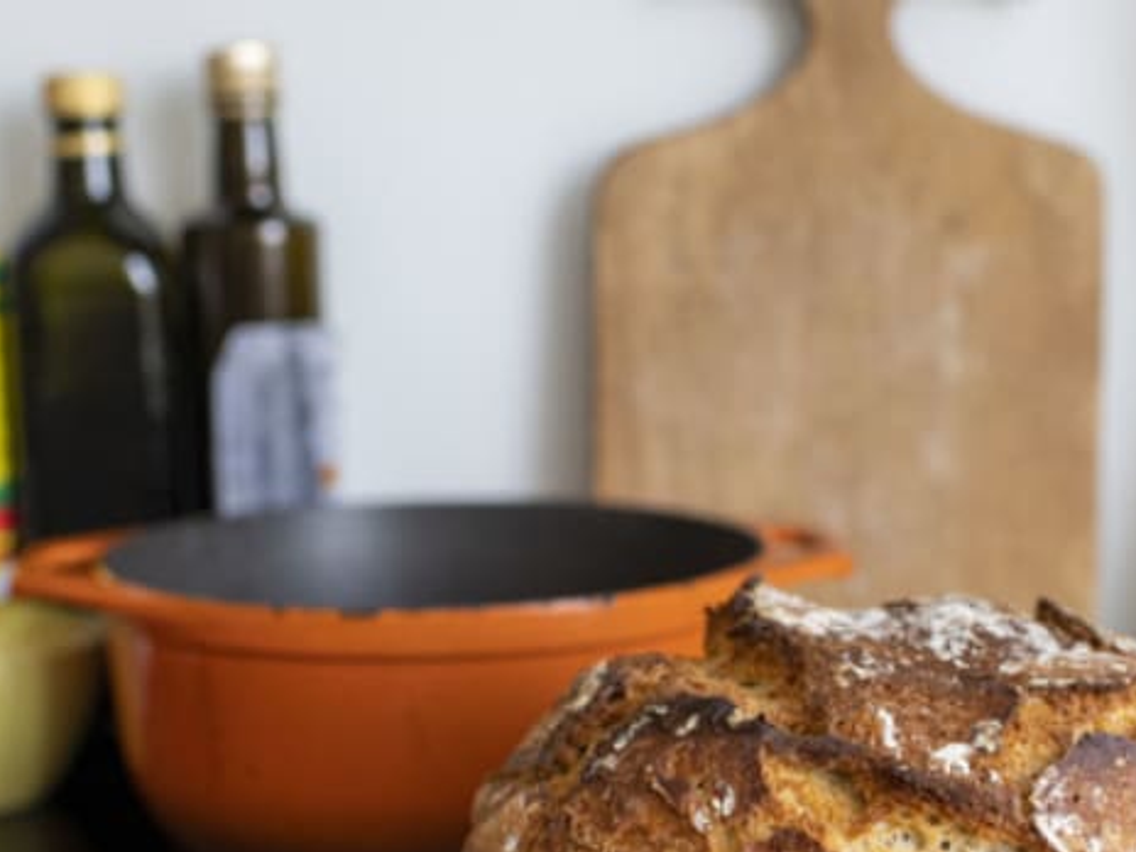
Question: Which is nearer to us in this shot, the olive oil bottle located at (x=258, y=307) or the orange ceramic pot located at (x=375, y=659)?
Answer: Should be the orange ceramic pot.

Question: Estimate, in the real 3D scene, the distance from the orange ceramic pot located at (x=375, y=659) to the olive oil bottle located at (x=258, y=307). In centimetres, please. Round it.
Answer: approx 24 centimetres

